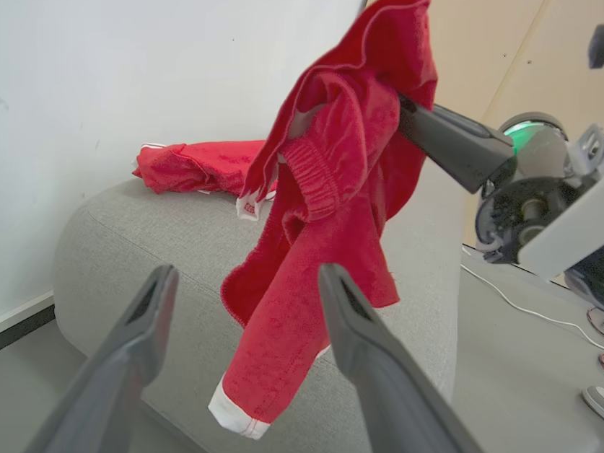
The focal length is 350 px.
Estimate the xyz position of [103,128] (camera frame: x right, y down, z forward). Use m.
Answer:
(-0.349, -0.177, 0.581)

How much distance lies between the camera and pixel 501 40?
43.20 inches

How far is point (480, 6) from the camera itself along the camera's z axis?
1082 millimetres

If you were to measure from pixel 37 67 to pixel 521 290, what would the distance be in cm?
148.3

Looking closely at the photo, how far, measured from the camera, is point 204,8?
70.0 centimetres

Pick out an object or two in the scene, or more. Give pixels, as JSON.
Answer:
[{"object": "hanging garment", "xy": [333, 187]}]

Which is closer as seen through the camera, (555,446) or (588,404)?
(555,446)

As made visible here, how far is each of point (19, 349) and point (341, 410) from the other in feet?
2.02

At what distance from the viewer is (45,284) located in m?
0.57

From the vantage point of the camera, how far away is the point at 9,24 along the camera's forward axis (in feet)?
1.27

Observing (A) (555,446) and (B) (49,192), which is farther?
(A) (555,446)

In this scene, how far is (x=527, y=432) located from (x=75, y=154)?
1.05m

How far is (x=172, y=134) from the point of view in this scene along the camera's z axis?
758 millimetres

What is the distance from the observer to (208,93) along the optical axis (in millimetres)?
823

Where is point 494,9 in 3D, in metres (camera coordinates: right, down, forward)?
(0.525, -0.599, 1.075)

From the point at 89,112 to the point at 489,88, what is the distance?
110.6 cm

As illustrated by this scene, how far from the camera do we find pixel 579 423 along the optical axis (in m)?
0.85

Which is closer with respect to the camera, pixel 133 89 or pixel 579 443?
pixel 133 89
